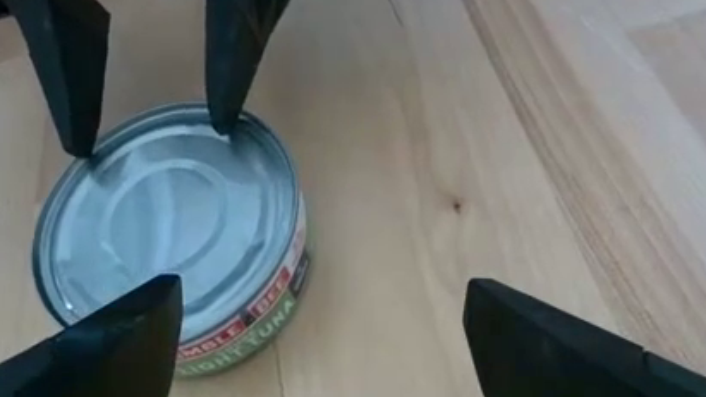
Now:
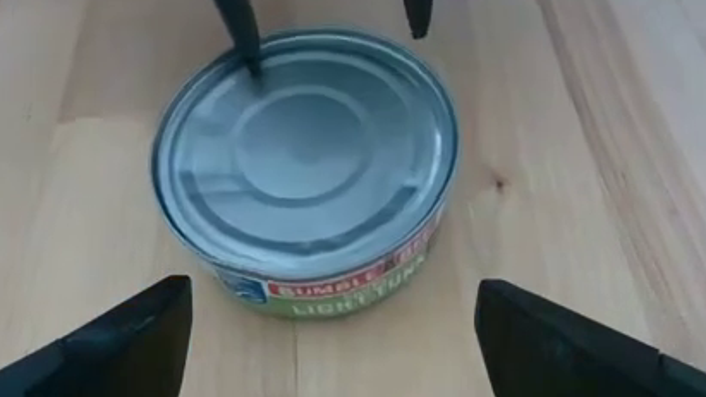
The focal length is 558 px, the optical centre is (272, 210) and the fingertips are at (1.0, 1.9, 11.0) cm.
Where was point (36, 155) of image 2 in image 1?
[19, 236]
